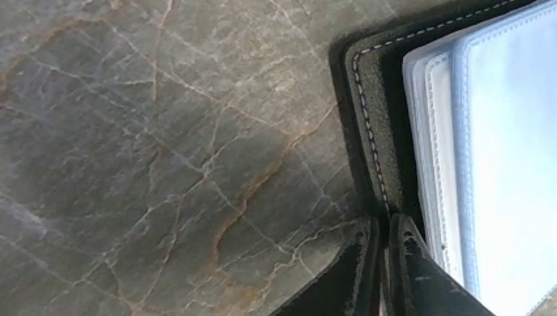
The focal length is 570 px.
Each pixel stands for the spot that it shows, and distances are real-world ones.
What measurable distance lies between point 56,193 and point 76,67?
2.5 centimetres

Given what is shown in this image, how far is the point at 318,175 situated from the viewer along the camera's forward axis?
0.139m

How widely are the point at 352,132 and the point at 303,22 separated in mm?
30

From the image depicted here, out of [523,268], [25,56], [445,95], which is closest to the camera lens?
[25,56]

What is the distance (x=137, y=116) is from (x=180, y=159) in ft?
0.042

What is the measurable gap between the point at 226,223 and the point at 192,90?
3.3 centimetres

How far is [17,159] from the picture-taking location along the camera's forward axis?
0.377ft

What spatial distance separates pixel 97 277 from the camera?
5.06 inches

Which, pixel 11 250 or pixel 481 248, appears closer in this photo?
pixel 11 250

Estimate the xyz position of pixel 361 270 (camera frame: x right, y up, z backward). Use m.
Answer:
(0.016, -0.021, -0.103)

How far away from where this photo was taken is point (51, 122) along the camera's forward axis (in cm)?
11.5

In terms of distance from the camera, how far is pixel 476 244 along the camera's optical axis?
0.148 metres

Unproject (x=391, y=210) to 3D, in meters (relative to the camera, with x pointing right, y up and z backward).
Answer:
(0.031, -0.014, -0.149)

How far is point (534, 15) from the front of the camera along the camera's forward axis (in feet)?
0.437

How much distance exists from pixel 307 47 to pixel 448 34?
0.122 feet

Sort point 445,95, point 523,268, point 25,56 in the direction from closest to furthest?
point 25,56
point 445,95
point 523,268

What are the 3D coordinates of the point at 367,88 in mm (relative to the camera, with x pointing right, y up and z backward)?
(21, 17, -134)

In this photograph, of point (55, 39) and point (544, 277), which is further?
point (544, 277)

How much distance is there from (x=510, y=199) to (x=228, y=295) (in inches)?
3.13

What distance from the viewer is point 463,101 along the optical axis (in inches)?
5.16

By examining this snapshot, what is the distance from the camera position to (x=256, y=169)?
5.22 inches

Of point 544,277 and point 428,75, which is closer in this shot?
point 428,75

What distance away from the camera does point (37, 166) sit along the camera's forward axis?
4.59 inches
